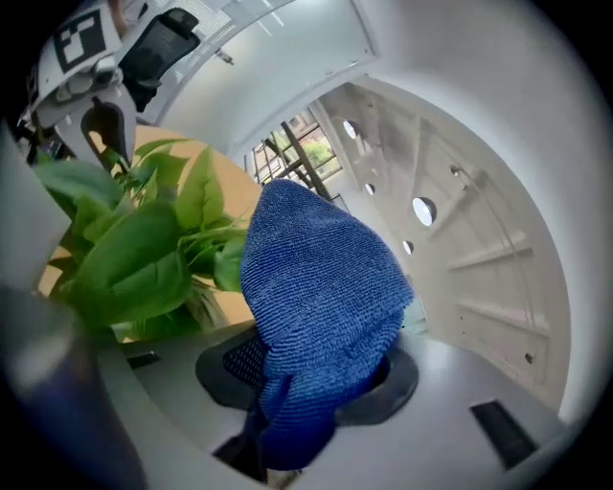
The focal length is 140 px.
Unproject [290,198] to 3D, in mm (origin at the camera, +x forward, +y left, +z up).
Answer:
(94, 11, 32)

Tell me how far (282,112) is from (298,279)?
197.1 centimetres

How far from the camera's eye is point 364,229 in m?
0.082

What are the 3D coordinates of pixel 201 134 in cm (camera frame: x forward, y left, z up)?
(120.4, 122.1, 129.9)

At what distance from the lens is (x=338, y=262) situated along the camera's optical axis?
0.232 feet

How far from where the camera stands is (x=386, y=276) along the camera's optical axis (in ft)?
0.212

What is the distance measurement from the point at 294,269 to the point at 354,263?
1.18 inches

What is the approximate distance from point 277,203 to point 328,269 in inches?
2.16

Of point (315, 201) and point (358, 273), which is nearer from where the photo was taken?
point (358, 273)

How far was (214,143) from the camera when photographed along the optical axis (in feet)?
4.461

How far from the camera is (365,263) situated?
69 mm

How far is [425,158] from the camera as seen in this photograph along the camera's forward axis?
2450 mm

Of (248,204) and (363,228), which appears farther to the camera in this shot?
(248,204)

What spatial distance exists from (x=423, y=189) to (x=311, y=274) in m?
4.708

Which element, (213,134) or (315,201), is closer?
(315,201)

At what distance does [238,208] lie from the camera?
19.94 inches

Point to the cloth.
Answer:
(316, 297)

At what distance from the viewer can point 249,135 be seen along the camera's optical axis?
1.428 metres

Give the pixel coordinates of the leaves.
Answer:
(144, 249)
